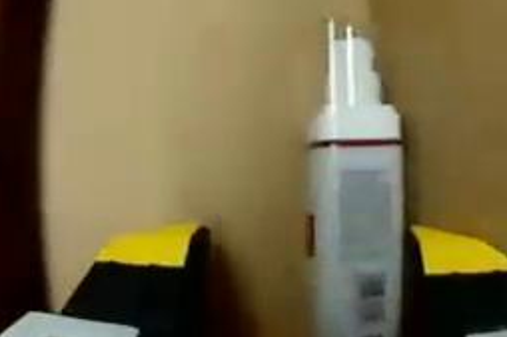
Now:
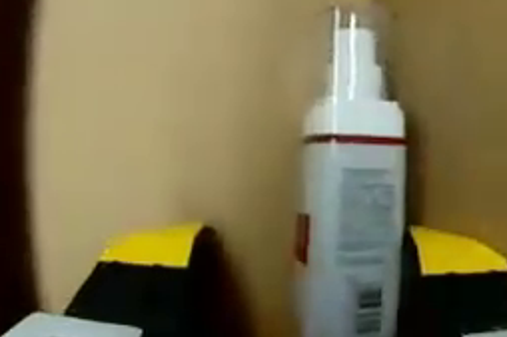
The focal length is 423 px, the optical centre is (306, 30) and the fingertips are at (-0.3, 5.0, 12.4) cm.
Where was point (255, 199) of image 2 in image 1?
[257, 198]
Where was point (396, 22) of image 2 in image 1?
[391, 31]
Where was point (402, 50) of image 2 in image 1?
[397, 57]
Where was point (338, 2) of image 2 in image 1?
[333, 15]
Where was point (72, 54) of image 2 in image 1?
[84, 60]
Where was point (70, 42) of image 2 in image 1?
[83, 48]
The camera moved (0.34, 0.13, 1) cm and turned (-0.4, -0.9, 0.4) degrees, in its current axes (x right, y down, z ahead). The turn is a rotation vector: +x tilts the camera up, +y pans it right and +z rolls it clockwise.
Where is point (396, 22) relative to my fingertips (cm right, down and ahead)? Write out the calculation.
Same point in image 1: (391, 31)
Lens distortion: small
Without the rotation = (391, 31) rotated by (0.4, 0.9, -0.4) degrees = (398, 27)
Shift in y = 27 - 22 = 5 px, too small to triangulate
Depth by eye ≈ 14.1 cm
Right of the camera = (x - centre x) × depth / focal length = (396 - 306) × 14.1 / 423 = 3.0 cm
Down from the camera = (y - centre y) × depth / focal length = (22 - 30) × 14.1 / 423 = -0.3 cm
From the fingertips = (right, down, depth) - fingertips = (3.0, -0.3, 14.1) - (-0.3, 5.0, 12.4) = (3.3, -5.3, 1.7) cm
Between the fingers? no
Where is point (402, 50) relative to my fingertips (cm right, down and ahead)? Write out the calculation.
Same point in image 1: (397, 57)
Lens distortion: small
Without the rotation = (397, 57) rotated by (0.4, 0.9, -0.4) degrees = (404, 53)
Shift in y = 53 - 50 = 3 px, too small to triangulate
Depth by eye ≈ 13.8 cm
Right of the camera = (x - centre x) × depth / focal length = (402 - 306) × 13.8 / 423 = 3.1 cm
Down from the camera = (y - centre y) × depth / focal length = (50 - 30) × 13.8 / 423 = 0.7 cm
From the fingertips = (right, down, depth) - fingertips = (3.1, 0.7, 13.8) - (-0.3, 5.0, 12.4) = (3.4, -4.3, 1.4) cm
Between the fingers? no
